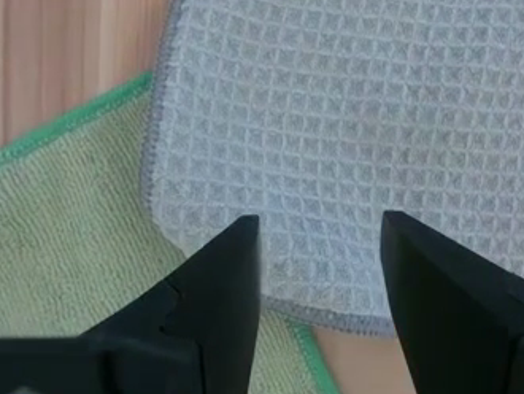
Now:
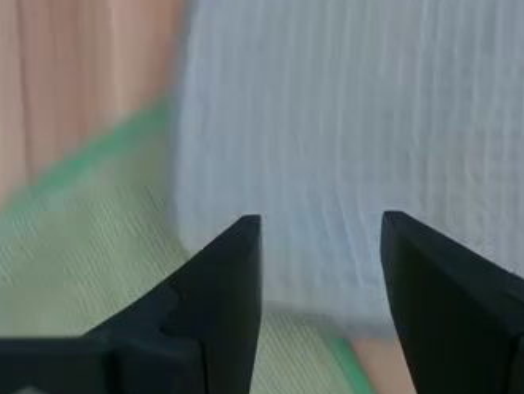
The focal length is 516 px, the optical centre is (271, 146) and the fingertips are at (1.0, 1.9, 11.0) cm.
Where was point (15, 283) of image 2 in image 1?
out of view
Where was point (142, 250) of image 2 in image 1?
[112, 222]
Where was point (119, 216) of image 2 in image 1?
[91, 186]
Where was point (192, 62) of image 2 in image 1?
[181, 39]
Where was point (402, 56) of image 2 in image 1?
[392, 52]
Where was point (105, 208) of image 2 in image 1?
[78, 178]
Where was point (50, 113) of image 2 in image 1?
[30, 77]
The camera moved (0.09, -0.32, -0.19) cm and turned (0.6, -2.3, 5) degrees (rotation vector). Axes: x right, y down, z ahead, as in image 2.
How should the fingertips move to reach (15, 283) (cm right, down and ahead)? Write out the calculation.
Match in image 1: out of view, so can't triangulate
Estimated depth ≈ 17.9 cm
Right of the camera = (x - centre x) · depth / focal length = (15 - 271) · 17.9 / 516 = -8.9 cm
Down from the camera = (y - centre y) · depth / focal length = (283 - 146) · 17.9 / 516 = 4.8 cm
Offset = (right, down, depth) - fingertips = (-8.9, 4.8, 17.9) - (1.0, 1.9, 11.0) = (-9.9, 2.9, 6.9) cm
Between the fingers? no
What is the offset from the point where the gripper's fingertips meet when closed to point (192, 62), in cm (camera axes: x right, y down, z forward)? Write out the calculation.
Match in image 1: (181, 39)
Lens distortion: small
Corrected for the turn = (181, 39) rotated by (-0.6, 2.3, -5) degrees = (194, 53)
Shift in y = 53 - 62 = -9 px, too small to triangulate
Estimated depth ≈ 18.4 cm
Right of the camera = (x - centre x) · depth / focal length = (192 - 271) · 18.4 / 516 = -2.8 cm
Down from the camera = (y - centre y) · depth / focal length = (62 - 146) · 18.4 / 516 = -3.0 cm
Offset = (right, down, depth) - fingertips = (-2.8, -3.0, 18.4) - (1.0, 1.9, 11.0) = (-3.8, -4.9, 7.4) cm
Between the fingers? no
